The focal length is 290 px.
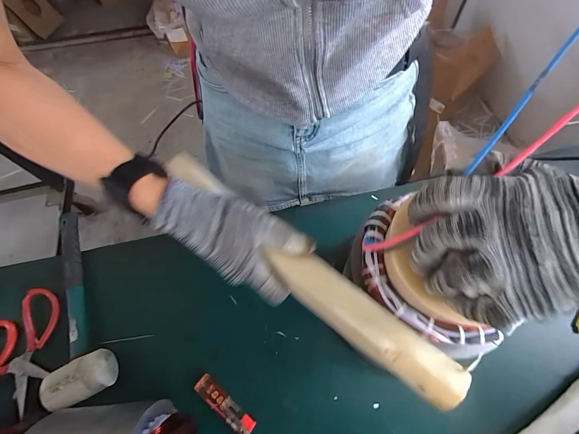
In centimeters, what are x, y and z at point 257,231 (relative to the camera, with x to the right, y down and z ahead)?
(-2.8, 1.2, 25.2)

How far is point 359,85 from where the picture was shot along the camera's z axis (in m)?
0.359

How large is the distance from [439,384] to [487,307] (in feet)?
0.277

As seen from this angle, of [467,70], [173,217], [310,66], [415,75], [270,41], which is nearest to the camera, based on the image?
[173,217]

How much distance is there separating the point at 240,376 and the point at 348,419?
0.466 feet

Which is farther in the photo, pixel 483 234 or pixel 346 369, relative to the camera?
pixel 346 369

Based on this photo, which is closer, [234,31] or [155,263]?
[234,31]

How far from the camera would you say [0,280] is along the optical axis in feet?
1.442

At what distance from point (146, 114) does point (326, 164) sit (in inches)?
54.60

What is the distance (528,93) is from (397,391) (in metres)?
0.344

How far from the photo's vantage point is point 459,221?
0.172m

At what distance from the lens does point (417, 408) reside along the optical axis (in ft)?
1.151

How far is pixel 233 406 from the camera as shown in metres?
0.355

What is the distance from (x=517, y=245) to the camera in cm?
16.1

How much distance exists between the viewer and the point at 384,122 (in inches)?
18.25

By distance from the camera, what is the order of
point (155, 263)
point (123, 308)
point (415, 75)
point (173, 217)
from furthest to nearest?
1. point (155, 263)
2. point (123, 308)
3. point (415, 75)
4. point (173, 217)

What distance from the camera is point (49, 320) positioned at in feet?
1.324

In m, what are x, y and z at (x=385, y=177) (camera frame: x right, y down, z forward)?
(0.192, -0.080, 0.582)

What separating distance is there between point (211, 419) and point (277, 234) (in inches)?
10.41

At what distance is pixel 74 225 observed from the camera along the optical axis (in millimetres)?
471

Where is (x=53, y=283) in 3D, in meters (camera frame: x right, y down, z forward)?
(-0.338, 0.096, 0.416)

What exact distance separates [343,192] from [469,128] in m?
1.173

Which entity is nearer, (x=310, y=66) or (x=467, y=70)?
(x=310, y=66)
